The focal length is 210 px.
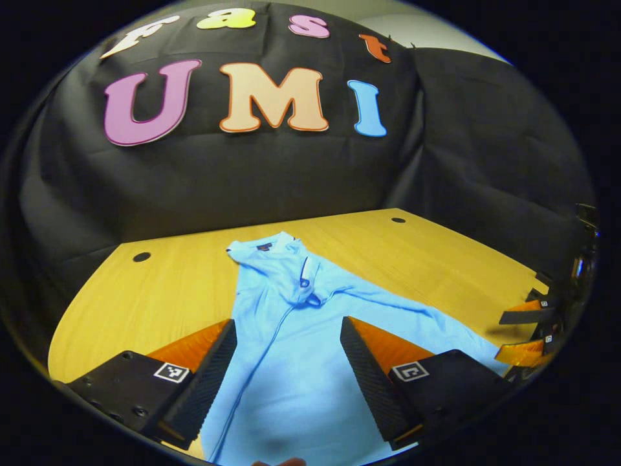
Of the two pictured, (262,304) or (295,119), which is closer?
(262,304)

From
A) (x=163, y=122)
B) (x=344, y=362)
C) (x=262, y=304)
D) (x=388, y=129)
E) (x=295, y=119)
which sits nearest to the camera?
(x=344, y=362)

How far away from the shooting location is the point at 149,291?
0.281m

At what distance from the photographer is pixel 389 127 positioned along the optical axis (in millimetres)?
656

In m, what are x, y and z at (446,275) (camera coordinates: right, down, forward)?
(0.290, 0.097, 0.360)

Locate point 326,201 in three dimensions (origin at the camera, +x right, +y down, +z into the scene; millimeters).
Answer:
(54, -118, 677)

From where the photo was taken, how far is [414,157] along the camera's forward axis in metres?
0.762

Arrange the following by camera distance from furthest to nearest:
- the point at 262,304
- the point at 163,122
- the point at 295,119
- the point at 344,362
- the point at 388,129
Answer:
1. the point at 388,129
2. the point at 295,119
3. the point at 163,122
4. the point at 262,304
5. the point at 344,362

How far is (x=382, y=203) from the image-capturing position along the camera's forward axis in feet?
2.545

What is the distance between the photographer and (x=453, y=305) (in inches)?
10.91

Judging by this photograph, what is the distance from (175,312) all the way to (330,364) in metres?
0.239

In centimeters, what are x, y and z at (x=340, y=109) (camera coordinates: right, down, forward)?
(11.0, -45.8, 56.3)

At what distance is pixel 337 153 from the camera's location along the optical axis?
62.3cm

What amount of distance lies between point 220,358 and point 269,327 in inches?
6.54

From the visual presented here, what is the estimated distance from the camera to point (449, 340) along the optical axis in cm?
20.7

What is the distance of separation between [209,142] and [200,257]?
34.5 cm

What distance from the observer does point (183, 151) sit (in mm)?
436

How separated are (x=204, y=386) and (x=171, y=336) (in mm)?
214

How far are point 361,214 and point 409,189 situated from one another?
28.5 centimetres

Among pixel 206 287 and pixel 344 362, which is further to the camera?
pixel 206 287

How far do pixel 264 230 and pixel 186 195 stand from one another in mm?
256

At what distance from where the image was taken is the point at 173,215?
49.7 cm
